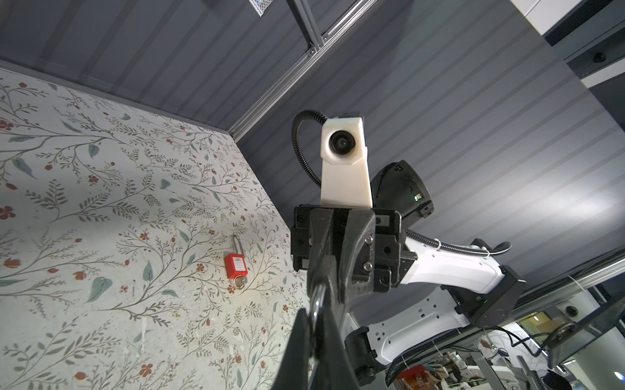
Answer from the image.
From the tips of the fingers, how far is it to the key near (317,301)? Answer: The Euclidean distance from the gripper fingertips to the key near (317,301) is 0.3 in.
